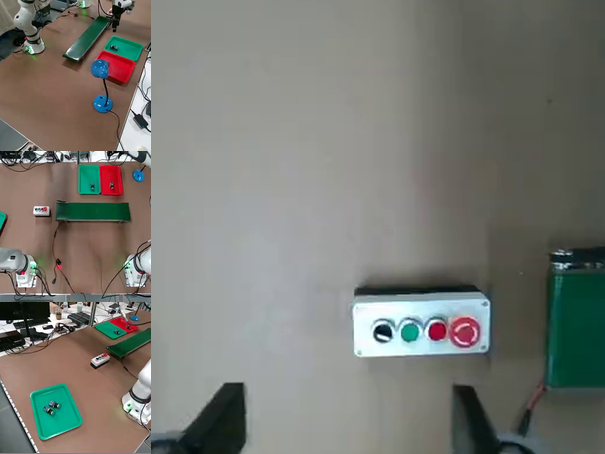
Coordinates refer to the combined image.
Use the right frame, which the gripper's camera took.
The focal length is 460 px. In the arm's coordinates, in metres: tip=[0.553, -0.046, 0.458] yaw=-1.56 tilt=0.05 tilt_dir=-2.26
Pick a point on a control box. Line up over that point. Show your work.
Control box: at (420, 322)
Going straight down, the gripper lands at: (360, 233)
Offset right in the image ≈ 0.074 m
Offset up in the image ≈ -0.102 m
Image right, in the arm's axes = (cos(yaw), sin(yaw)) = (cos(-1.56), sin(-1.56)) = (0.011, -1.000)
Image up, in the arm's axes = (-sin(yaw), cos(yaw)) = (1.000, 0.011)
Move = offset right × image right + offset up × image up = 0.074 × (0.011, -1.000) + (-0.102) × (1.000, 0.011) = (-0.101, -0.075) m
Goal = tip + move = (0.553, -0.046) + (-0.101, -0.075) = (0.452, -0.121) m
Length of the move = √((-0.101)² + (-0.075)²) = 0.126 m
Lined up before moving (within 0.02 m)? 0.126 ≥ 0.02, so no
